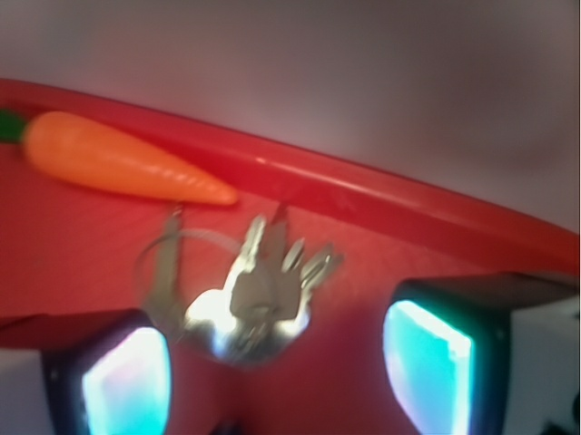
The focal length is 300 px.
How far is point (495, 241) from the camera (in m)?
0.103
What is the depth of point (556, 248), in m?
0.100
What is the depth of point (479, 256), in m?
0.108
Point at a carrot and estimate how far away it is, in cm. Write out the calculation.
Pixel: (73, 149)
Endpoints: (106, 191), (125, 133)
Apparent span = sqrt((125 - 106)**2 + (191 - 133)**2) = 61 px
Real span ~ 2.5 cm
Depth = focal length * real span / apparent span = 300 * 2.5 / 61 = 12.3 cm
